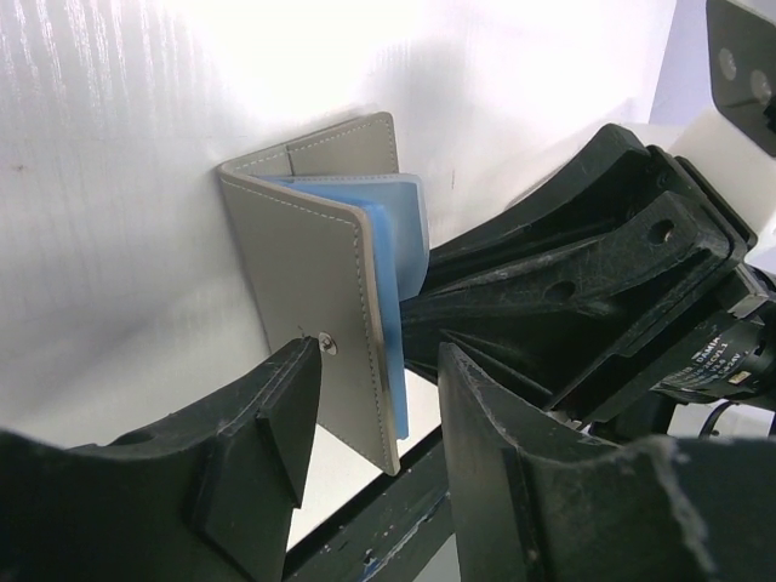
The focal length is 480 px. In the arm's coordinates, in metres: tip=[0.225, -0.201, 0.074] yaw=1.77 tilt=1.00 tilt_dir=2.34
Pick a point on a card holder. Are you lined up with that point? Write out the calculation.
Card holder: pixel (327, 217)
Going straight down, the gripper lands at: (296, 313)
Gap right in the image ≈ -0.009 m (as if seen from straight overhead; perspective puts the point's pixel right of the landing spot)
Gap up in the image ≈ 0.042 m
Image right, in the arm's axes = (cos(yaw), sin(yaw)) = (cos(1.77), sin(1.77)) = (-0.198, 0.980)
Image up, in the arm's axes = (-sin(yaw), cos(yaw)) = (-0.980, -0.198)
Move = gap right · image right + gap up · image up = -0.009 · (-0.198, 0.980) + 0.042 · (-0.980, -0.198) = (-0.039, -0.017) m
Goal = tip + move = (0.225, -0.201) + (-0.039, -0.017) = (0.186, -0.218) m
Distance to move = √((-0.039)² + (-0.017)²) = 0.043 m
Lined up (within 0.02 m)? 0.043 ≥ 0.02, so no
